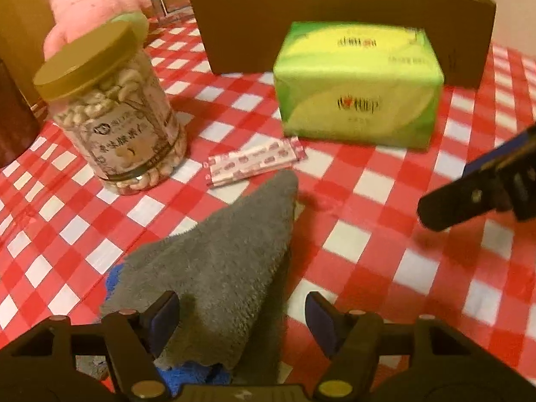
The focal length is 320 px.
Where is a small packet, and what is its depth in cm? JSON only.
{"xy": [254, 161], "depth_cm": 27.0}
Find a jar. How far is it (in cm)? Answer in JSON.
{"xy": [114, 107], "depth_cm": 21.8}
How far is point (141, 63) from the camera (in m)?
0.224
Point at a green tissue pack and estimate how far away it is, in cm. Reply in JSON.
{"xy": [357, 82], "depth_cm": 20.9}
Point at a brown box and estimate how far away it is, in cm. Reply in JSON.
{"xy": [336, 4], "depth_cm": 26.3}
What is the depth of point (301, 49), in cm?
22.7
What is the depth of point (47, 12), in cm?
42.5
